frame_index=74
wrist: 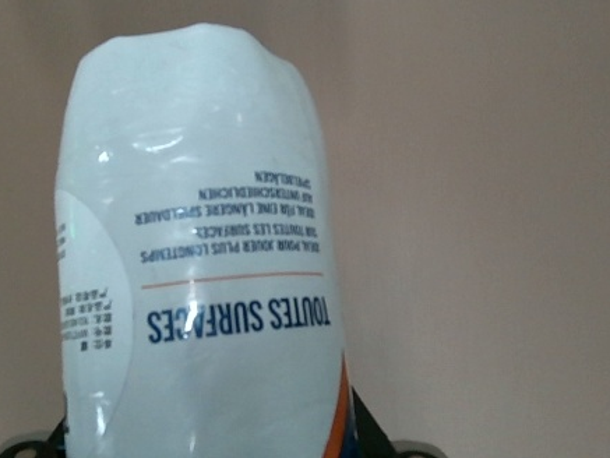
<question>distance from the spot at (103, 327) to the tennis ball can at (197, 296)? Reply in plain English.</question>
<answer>I'd say 22 mm.</answer>
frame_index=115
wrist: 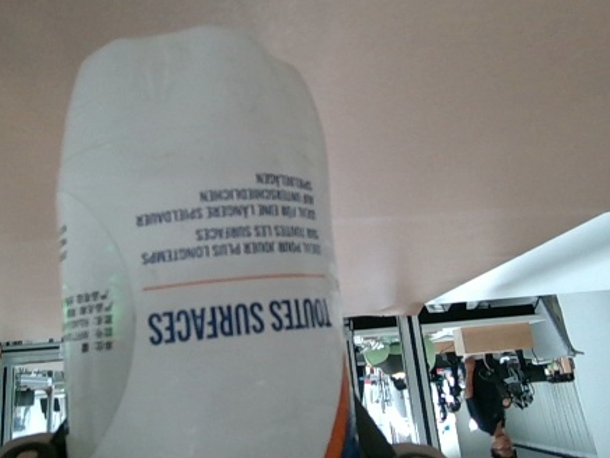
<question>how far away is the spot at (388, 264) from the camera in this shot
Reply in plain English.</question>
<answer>Close to 731 mm.</answer>
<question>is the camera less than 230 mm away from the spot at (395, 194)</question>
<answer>Nope.</answer>
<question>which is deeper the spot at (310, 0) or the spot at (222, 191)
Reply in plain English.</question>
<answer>The spot at (310, 0) sits farther back.</answer>
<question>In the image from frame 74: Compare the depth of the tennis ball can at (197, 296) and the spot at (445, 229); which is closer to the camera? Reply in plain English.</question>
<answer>The nearer one is the tennis ball can at (197, 296).</answer>
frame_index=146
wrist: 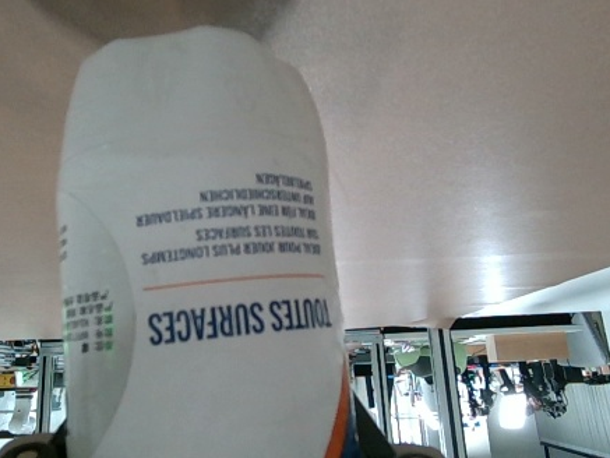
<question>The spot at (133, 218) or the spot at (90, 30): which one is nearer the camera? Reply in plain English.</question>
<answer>The closer one is the spot at (133, 218).</answer>
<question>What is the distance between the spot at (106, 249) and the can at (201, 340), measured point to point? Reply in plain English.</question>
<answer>29 mm</answer>
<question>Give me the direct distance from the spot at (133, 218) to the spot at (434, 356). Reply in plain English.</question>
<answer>About 1316 mm apart.</answer>
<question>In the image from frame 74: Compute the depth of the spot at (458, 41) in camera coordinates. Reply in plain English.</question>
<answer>Close to 250 mm.</answer>
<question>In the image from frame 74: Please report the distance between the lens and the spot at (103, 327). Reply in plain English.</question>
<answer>I'd say 114 mm.</answer>
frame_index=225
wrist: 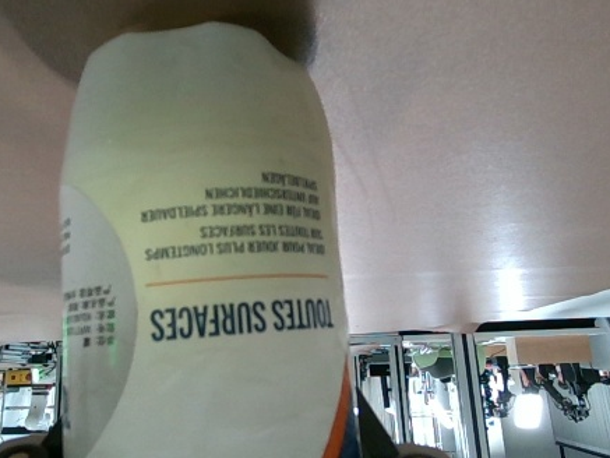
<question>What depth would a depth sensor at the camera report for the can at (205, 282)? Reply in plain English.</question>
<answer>Its depth is about 107 mm.</answer>
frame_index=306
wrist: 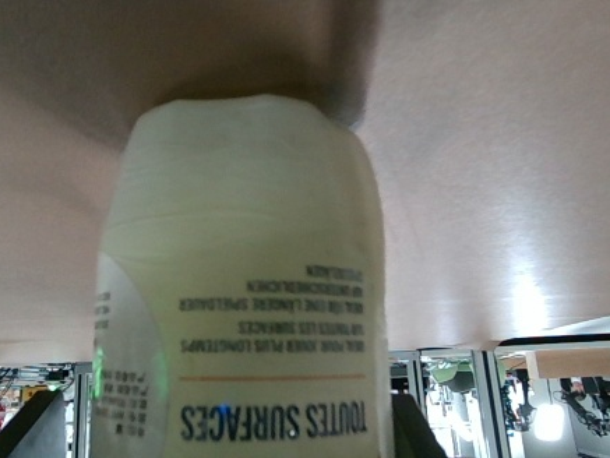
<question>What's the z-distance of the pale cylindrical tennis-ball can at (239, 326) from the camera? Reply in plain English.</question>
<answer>I'd estimate 109 mm.</answer>
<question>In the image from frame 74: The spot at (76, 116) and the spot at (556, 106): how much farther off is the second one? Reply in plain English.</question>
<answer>132 mm farther.</answer>
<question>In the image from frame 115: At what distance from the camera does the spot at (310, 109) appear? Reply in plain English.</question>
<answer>147 mm from the camera.</answer>
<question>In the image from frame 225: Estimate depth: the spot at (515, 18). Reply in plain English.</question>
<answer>The camera is 144 mm from the spot at (515, 18).</answer>
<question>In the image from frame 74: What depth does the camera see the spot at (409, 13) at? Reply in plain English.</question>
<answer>Roughly 246 mm.</answer>
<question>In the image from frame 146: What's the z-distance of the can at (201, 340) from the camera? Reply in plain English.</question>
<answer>About 113 mm from the camera.</answer>
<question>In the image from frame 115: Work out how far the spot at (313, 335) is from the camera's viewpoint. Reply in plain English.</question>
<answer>I'd say 125 mm.</answer>
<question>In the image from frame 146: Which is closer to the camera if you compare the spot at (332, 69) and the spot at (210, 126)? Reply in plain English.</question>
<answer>The spot at (210, 126) is closer.</answer>
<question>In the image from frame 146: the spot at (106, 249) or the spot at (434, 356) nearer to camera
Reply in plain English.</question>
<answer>That's the spot at (106, 249).</answer>
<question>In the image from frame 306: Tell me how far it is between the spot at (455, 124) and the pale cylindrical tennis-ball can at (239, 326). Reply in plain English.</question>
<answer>Around 90 mm.</answer>
